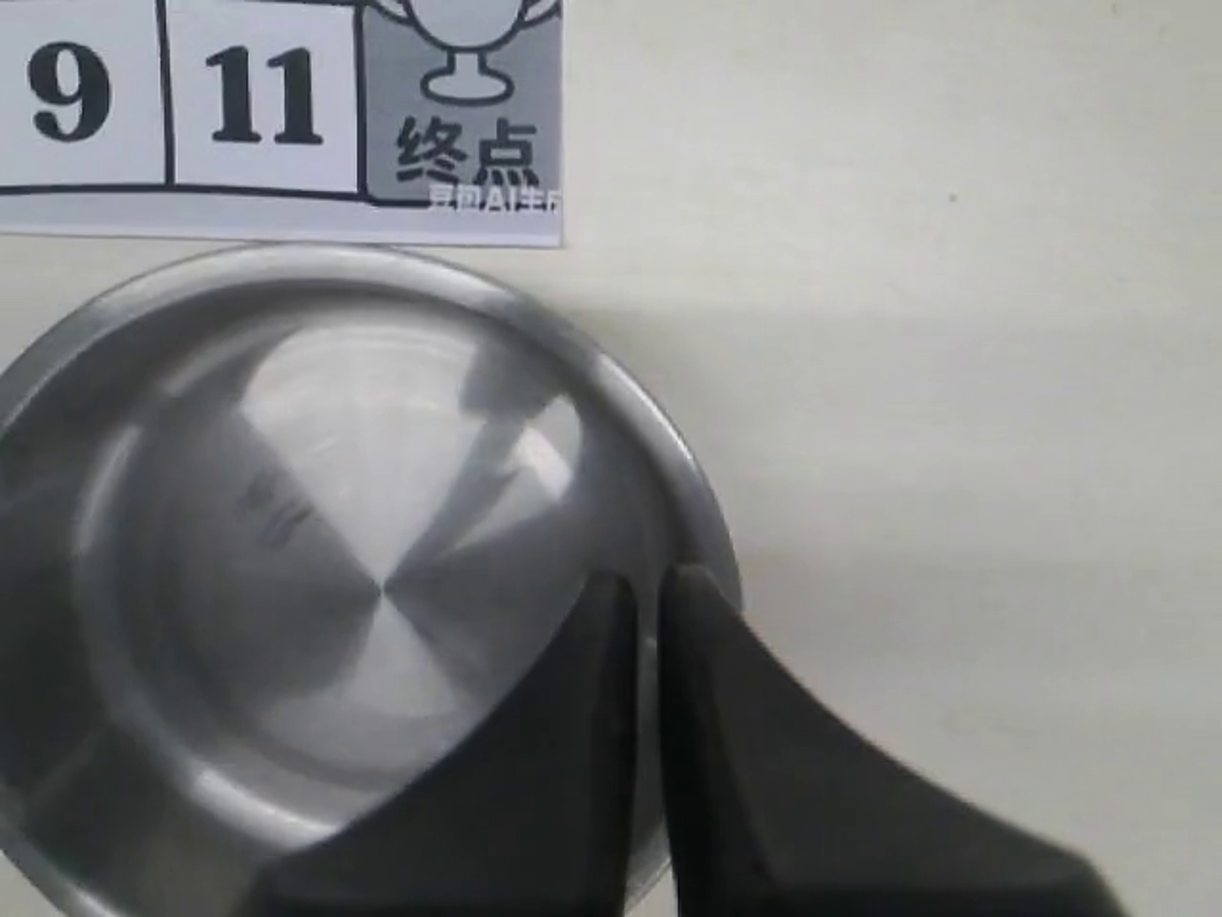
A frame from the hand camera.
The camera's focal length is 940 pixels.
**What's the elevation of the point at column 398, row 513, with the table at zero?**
Its height is 0.0 inches.

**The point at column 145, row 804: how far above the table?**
Its height is 0.6 inches.

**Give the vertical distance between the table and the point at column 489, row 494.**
Its height is 0.0 inches.

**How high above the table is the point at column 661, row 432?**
It's 1.7 inches up.

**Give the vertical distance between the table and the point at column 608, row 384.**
Its height is 1.7 inches.

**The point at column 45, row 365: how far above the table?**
It's 1.7 inches up.

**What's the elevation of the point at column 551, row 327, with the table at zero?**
Its height is 1.7 inches.

